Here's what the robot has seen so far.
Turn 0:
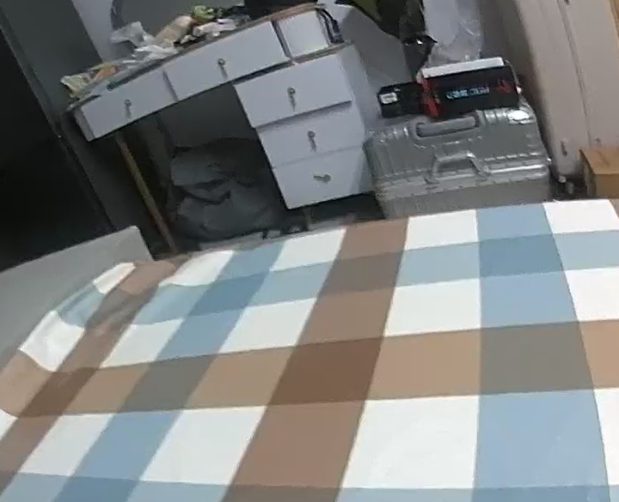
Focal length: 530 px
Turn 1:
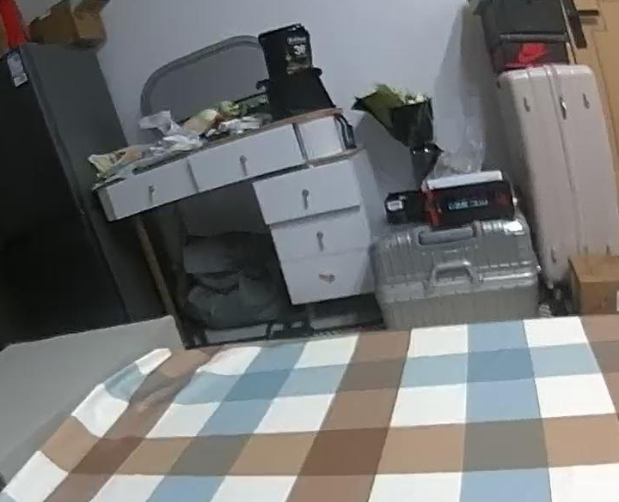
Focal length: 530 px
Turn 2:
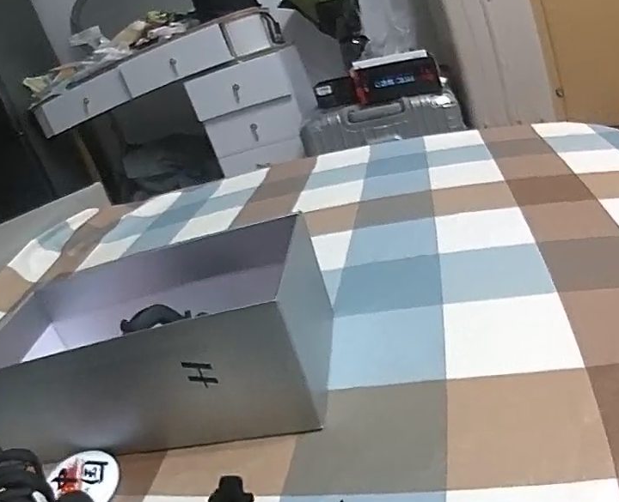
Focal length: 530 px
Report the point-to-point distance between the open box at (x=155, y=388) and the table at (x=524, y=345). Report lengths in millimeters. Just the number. 167
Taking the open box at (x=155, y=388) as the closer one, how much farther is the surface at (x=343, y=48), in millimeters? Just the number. 1709
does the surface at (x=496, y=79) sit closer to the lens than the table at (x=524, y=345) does Nope
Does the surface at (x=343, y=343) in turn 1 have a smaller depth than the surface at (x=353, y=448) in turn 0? Nope
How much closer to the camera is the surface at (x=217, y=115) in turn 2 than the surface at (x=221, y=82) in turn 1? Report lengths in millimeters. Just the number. 314
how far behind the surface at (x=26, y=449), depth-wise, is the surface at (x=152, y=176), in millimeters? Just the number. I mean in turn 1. 1407
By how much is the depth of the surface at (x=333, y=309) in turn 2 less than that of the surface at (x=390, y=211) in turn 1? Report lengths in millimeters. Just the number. 1299
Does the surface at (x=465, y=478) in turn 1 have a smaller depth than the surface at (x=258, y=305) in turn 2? Nope
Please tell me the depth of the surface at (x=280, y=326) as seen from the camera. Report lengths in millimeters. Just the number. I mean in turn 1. 1946
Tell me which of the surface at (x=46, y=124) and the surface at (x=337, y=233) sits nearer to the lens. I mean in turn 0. surface at (x=337, y=233)
